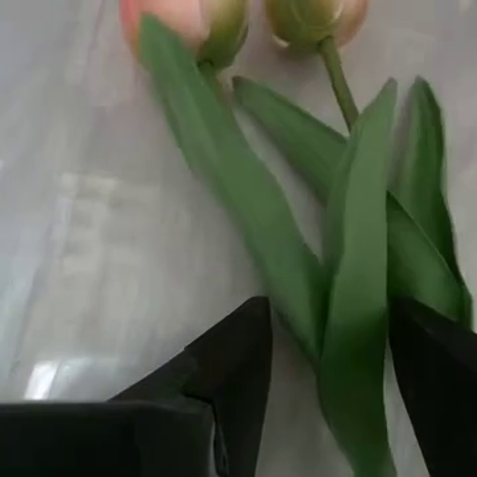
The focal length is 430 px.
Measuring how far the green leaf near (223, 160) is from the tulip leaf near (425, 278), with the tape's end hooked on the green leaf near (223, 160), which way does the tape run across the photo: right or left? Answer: right
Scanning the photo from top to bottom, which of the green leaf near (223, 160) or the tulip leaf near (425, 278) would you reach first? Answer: the green leaf
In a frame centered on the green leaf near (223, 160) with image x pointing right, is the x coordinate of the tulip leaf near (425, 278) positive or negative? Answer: positive
